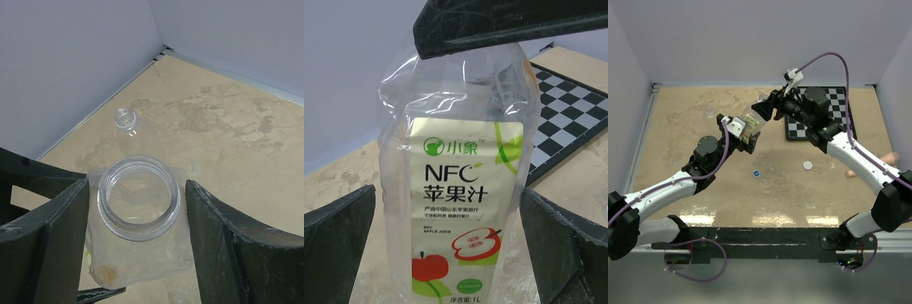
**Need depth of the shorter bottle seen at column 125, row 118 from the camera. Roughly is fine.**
36 cm

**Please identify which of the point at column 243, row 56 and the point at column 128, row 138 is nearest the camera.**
the point at column 128, row 138

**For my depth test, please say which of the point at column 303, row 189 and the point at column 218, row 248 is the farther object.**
the point at column 303, row 189

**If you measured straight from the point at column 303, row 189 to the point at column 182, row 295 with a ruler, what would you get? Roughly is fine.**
26 cm

